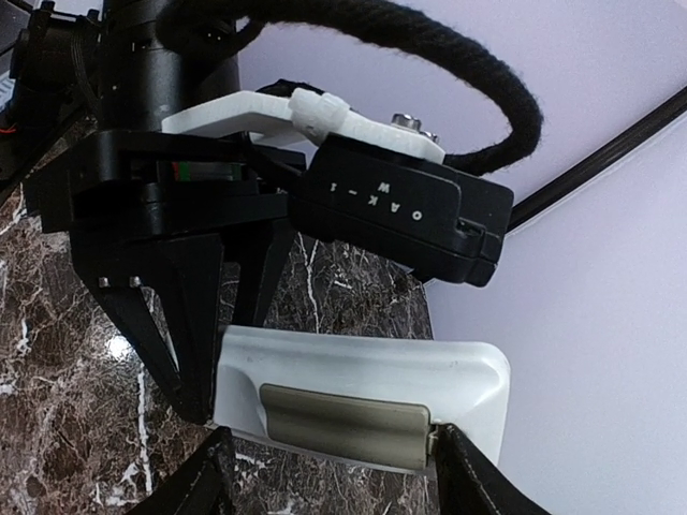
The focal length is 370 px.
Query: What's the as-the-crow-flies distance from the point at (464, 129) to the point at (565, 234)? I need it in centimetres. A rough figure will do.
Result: 29
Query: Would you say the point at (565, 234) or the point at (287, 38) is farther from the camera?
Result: point at (565, 234)
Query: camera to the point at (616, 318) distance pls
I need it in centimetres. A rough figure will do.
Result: 47
